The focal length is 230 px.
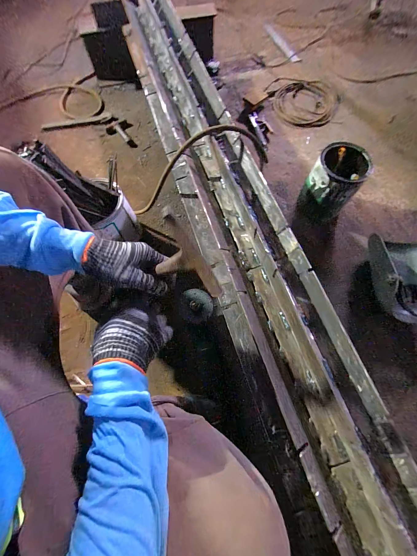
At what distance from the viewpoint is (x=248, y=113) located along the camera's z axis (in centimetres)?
110.2

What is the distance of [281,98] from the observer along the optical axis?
1138 mm

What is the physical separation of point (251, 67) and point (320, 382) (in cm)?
149.9

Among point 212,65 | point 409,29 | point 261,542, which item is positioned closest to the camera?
point 261,542

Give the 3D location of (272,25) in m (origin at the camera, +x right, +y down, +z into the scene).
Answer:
(0.375, -1.486, 1.380)

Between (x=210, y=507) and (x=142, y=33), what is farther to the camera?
(x=142, y=33)

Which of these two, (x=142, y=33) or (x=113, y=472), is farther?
(x=142, y=33)

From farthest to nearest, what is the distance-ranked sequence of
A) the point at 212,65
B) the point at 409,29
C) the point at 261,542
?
the point at 409,29
the point at 212,65
the point at 261,542

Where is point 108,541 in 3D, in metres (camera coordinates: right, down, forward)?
(-0.086, 0.228, 0.203)

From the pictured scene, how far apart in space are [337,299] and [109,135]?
115.7cm

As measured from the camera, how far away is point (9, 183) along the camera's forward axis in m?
0.370

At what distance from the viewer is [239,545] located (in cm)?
23.1

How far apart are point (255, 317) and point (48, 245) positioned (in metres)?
0.365

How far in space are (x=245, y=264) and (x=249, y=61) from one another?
1.294 m

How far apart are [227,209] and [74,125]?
3.165 ft

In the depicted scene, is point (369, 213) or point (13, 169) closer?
point (13, 169)

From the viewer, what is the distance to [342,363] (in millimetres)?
426

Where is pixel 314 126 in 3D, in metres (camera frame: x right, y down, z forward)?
(0.485, -0.693, 1.072)

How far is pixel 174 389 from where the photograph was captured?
0.649 metres

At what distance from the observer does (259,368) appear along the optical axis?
1.629ft

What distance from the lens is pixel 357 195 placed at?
926 mm

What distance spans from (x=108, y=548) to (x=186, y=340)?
18.78 inches

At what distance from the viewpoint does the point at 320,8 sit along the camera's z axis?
4.562ft
